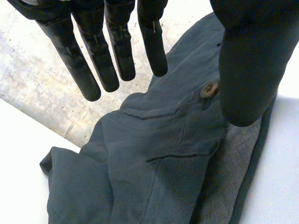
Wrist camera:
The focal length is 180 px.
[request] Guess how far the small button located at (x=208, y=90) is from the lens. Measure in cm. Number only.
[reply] 16.0
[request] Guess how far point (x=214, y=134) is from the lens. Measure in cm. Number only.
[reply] 12.7
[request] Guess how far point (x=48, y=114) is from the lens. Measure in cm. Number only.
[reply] 42.4
